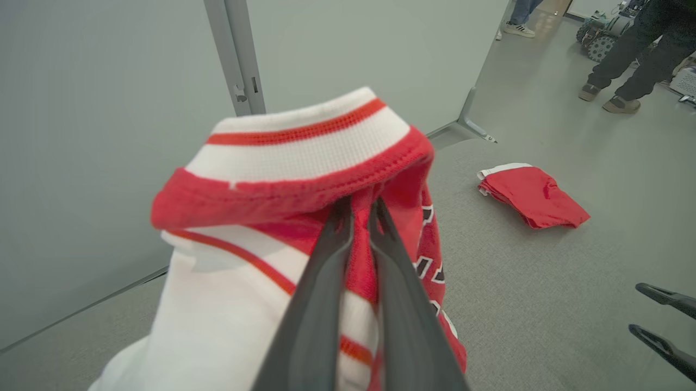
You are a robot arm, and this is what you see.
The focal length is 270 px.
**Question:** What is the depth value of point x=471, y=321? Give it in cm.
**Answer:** 34.9 centimetres

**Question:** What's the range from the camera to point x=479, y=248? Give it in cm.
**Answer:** 42.8 centimetres

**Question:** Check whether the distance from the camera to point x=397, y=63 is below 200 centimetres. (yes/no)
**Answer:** yes

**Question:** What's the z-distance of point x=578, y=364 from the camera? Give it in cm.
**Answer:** 32.8 centimetres

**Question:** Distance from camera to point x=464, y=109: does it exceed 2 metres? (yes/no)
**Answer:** no

